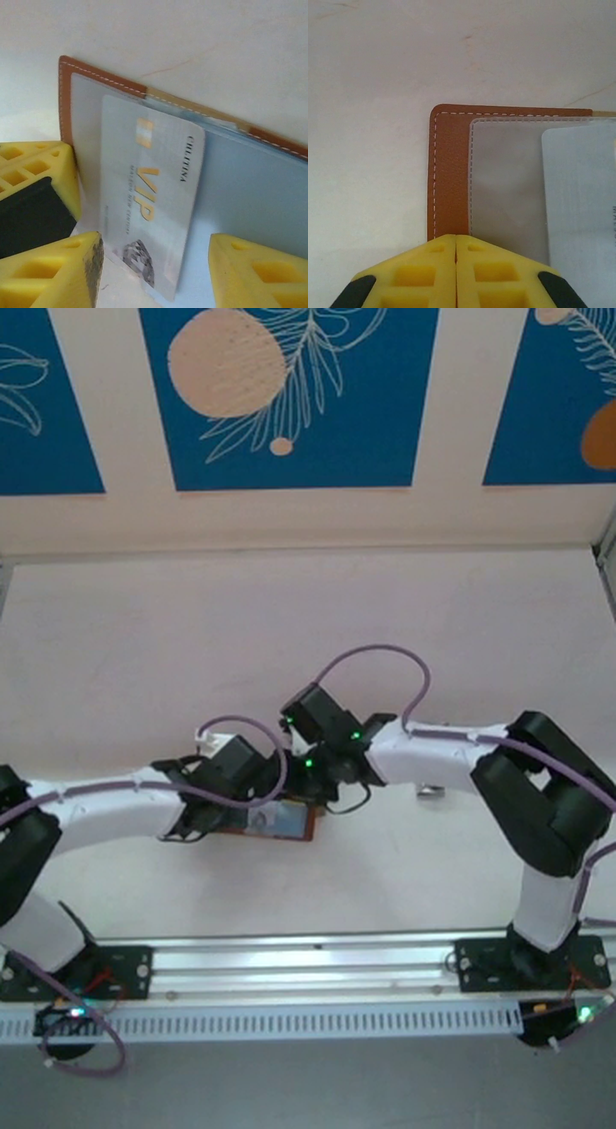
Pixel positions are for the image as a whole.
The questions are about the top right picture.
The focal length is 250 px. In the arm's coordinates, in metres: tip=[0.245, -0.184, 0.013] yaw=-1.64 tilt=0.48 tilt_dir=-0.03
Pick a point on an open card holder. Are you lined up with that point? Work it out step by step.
Open card holder: pixel (450, 167)
Where the gripper would land: (457, 246)
Error right in the image ~ -0.002 m
Error up in the image ~ 0.030 m
Image right, in the arm's axes = (cos(yaw), sin(yaw)) = (cos(-1.64), sin(-1.64)) = (-0.069, -0.998)
Image up, in the arm's axes = (-sin(yaw), cos(yaw)) = (0.998, -0.069)
Move = error right * image right + error up * image up = -0.002 * (-0.069, -0.998) + 0.030 * (0.998, -0.069) = (0.030, 0.000) m
Goal = tip + move = (0.245, -0.184) + (0.030, 0.000) = (0.275, -0.184) m
Length of the move = sqrt(0.030**2 + 0.000**2) = 0.030 m
Lined up (within 0.02 m)? 0.030 >= 0.02, so no
